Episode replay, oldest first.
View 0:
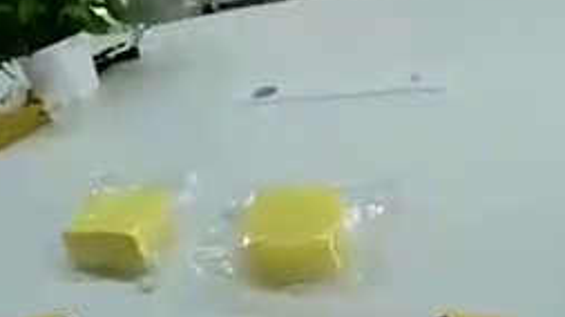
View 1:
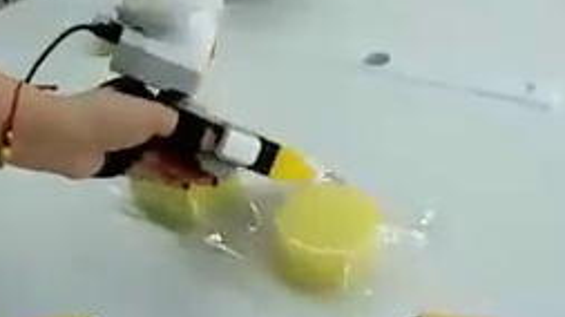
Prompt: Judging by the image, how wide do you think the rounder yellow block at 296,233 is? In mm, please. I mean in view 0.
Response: About 76mm, judging by the image.

